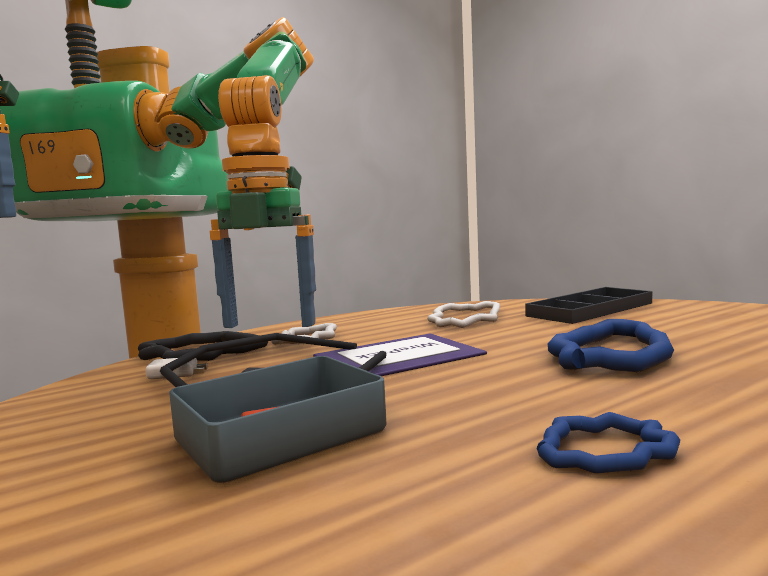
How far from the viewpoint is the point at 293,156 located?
8.303 feet

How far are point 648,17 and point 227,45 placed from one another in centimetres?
166.0

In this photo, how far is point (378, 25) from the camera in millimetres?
2732

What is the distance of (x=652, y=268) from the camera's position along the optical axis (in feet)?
7.259

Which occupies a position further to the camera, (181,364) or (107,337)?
(107,337)

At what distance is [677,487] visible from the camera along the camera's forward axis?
13.91 inches

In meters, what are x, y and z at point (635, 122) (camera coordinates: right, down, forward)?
(0.989, -0.651, 2.195)

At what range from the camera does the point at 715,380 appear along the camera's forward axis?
54.9 cm

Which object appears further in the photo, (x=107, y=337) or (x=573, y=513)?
(x=107, y=337)

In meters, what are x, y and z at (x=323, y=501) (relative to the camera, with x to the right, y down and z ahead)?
(-0.039, 0.137, 0.359)

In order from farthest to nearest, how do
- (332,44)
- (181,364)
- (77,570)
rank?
1. (332,44)
2. (181,364)
3. (77,570)

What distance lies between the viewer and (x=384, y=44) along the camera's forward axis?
276.2 centimetres

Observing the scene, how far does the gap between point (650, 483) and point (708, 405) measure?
6.67 inches

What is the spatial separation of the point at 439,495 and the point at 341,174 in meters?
2.433

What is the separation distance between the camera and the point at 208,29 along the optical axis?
7.441ft

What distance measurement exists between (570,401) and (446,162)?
8.760 ft

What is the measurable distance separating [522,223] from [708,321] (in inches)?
77.31

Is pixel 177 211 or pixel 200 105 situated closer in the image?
pixel 200 105

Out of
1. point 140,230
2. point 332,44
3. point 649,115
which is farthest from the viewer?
point 332,44

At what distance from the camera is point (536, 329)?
808mm

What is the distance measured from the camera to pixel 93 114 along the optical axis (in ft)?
2.755

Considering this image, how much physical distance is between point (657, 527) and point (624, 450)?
0.100 meters

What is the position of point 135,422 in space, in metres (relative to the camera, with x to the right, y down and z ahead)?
(-0.231, 0.125, 0.518)
